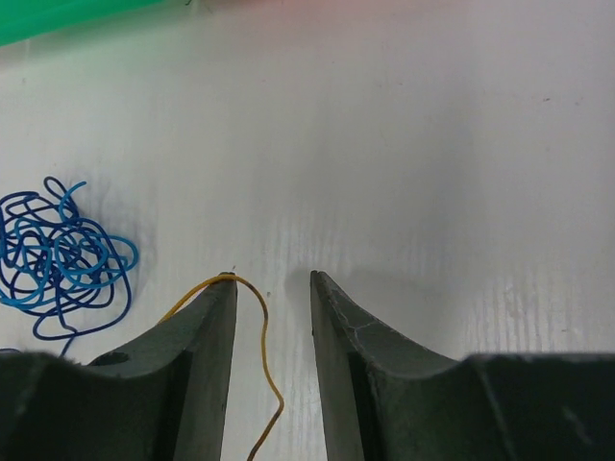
| 3D distance between the spot at pixel (x=212, y=126) and the spot at pixel (x=237, y=134) | 1.5 cm |
| the spot at pixel (x=212, y=126) depth value | 19.5 cm |
| the spot at pixel (x=351, y=227) observed depth | 17.1 cm |
| the spot at pixel (x=351, y=227) ↔ the spot at pixel (x=381, y=349) distance | 9.4 cm |
| the spot at pixel (x=381, y=349) depth from viewpoint | 8.1 cm |
| camera-to-spot at pixel (x=237, y=134) distance | 19.1 cm |
